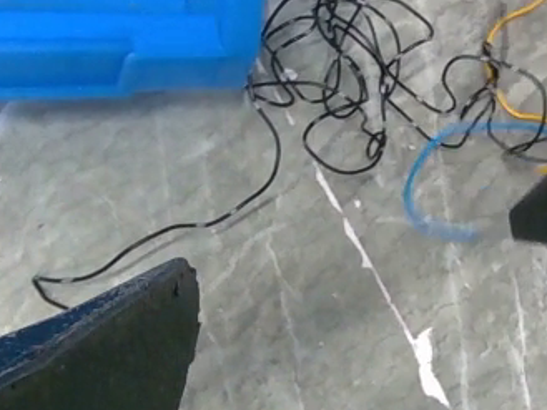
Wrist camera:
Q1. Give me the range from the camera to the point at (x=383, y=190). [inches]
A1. Close to 11.9 in.

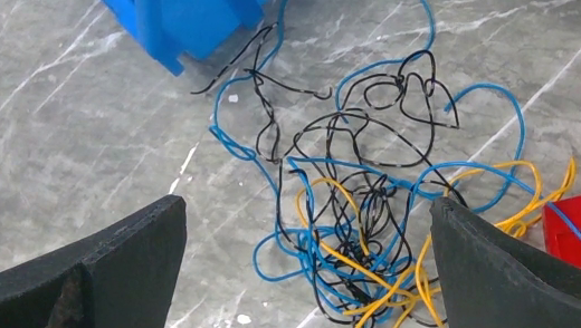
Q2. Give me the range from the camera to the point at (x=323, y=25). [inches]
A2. Close to 12.9 in.

